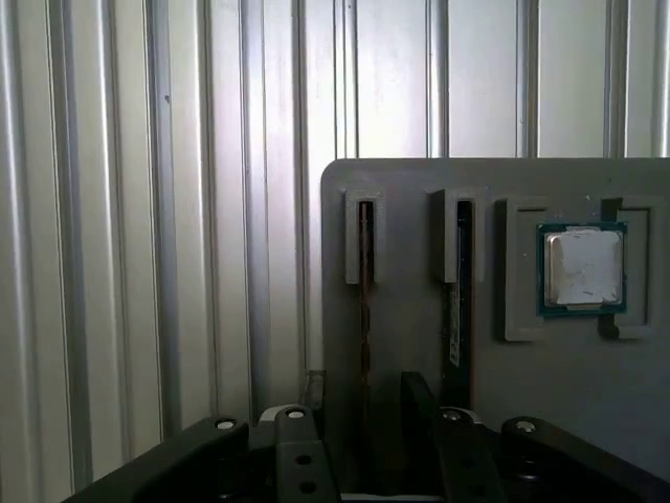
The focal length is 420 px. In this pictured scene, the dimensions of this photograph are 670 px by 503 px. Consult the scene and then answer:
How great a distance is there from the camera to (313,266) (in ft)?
0.584

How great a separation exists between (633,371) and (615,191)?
0.078 metres

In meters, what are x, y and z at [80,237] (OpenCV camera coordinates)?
(-0.110, -0.008, 0.176)

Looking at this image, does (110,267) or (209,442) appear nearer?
(209,442)

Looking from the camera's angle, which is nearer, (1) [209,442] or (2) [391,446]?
(1) [209,442]

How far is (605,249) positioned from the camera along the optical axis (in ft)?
0.531

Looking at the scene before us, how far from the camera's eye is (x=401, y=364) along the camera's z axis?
0.173 m

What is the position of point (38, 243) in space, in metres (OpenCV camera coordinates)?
(-0.128, -0.005, 0.175)

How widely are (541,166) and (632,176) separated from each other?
0.129 feet

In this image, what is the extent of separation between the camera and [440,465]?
0.086m

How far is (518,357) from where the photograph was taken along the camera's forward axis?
0.175m

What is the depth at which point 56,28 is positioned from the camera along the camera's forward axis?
17.1 centimetres

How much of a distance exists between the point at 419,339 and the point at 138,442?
0.431 ft

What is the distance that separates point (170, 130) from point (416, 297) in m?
0.125

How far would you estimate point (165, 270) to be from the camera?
0.178 m

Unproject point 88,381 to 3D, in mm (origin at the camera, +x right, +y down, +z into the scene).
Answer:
(-108, 55, 179)

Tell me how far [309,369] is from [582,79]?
6.81 inches

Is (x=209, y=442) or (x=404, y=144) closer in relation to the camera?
(x=209, y=442)

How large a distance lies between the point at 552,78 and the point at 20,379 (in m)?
0.265

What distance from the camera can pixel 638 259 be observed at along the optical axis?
165 mm

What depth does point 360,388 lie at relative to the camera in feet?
0.569
